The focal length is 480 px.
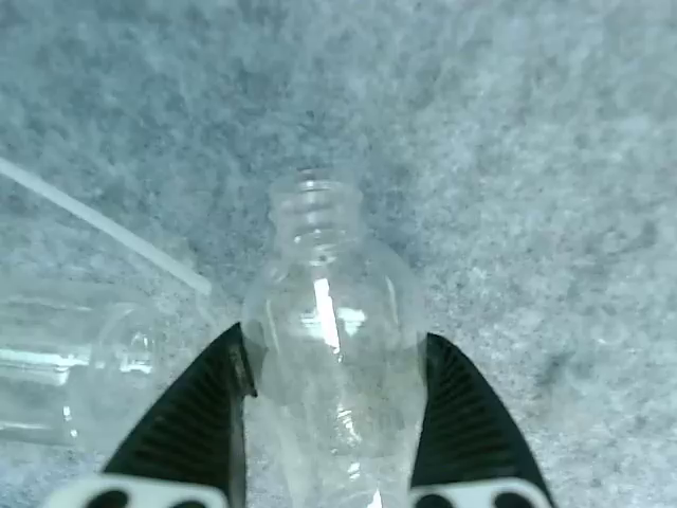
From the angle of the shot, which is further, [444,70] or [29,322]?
[29,322]

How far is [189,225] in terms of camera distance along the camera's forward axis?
0.406 ft

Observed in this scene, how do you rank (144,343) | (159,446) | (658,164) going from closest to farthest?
1. (159,446)
2. (658,164)
3. (144,343)

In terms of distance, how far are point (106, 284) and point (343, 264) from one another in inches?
2.85

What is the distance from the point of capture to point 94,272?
13.5cm

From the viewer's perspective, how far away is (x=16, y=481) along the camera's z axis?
0.640 feet

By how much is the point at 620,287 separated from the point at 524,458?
59 millimetres

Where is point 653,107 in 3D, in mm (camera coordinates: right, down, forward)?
(61, -30, 97)

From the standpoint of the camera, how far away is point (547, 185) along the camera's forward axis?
0.108 m

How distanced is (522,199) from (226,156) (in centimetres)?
7.0

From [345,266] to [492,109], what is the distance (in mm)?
47

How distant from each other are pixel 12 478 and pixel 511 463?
0.210 meters

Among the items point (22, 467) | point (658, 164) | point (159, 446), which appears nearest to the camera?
point (159, 446)

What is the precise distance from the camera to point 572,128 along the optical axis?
0.331 feet

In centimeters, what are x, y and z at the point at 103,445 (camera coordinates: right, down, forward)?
(-9.1, 7.0, 17.6)

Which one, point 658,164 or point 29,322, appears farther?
point 29,322

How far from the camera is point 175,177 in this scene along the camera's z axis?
0.117 meters

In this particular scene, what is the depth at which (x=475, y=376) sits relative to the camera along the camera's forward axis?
0.103 metres

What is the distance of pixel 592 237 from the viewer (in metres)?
0.113

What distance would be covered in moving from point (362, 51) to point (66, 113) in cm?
7.1

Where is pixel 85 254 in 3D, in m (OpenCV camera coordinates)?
(-0.073, 0.000, 0.132)

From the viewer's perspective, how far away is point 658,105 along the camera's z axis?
0.317 feet
